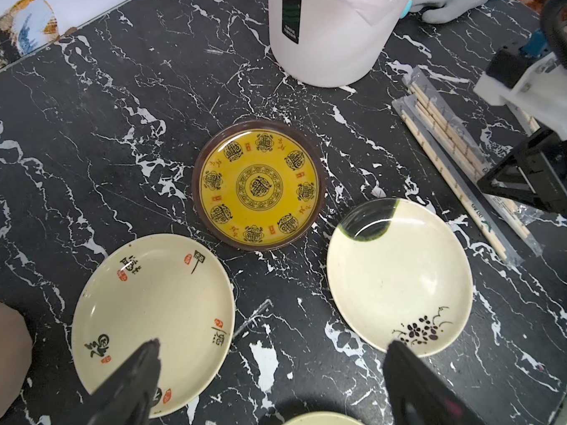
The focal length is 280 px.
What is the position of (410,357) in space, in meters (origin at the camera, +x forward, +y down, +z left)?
(0.087, 0.041, -0.038)

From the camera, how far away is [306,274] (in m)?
0.301

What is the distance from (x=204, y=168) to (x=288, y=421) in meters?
0.245

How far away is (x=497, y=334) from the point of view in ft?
0.980

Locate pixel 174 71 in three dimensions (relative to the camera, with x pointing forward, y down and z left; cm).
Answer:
(36.8, -18.0, 14.8)

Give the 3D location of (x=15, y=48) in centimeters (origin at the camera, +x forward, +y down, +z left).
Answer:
(37.5, -21.8, 38.0)

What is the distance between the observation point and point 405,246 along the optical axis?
12.25 inches

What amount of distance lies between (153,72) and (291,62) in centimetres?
18.6

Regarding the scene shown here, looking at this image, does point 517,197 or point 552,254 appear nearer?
point 517,197

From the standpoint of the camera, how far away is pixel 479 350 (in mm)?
293

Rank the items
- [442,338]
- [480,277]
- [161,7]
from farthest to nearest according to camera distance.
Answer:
[161,7] → [480,277] → [442,338]

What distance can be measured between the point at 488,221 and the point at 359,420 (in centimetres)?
24.0

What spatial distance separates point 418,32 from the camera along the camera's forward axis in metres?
0.418

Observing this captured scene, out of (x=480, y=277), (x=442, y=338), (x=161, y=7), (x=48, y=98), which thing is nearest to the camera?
(x=442, y=338)

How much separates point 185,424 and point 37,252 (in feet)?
0.724

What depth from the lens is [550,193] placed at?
245 mm

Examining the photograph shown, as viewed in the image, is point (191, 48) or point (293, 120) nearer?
point (293, 120)

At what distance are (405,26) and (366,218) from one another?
30.8cm

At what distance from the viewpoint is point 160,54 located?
1.230 ft

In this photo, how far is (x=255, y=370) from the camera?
272mm

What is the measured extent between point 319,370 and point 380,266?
11.4 cm

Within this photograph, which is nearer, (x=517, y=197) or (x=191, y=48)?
(x=517, y=197)

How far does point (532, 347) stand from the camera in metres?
0.297
